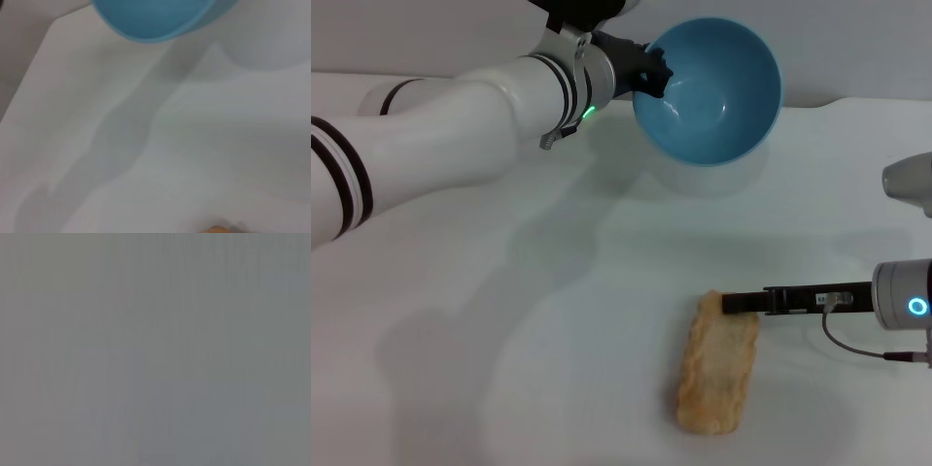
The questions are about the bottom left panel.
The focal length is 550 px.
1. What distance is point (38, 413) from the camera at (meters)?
About 0.251 m
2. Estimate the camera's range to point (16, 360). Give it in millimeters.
About 239 mm
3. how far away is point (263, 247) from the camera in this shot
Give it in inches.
About 11.4 in
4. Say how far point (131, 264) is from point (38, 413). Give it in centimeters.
About 8.1 cm
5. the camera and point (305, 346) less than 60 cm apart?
Yes
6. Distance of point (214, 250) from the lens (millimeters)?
About 275 mm
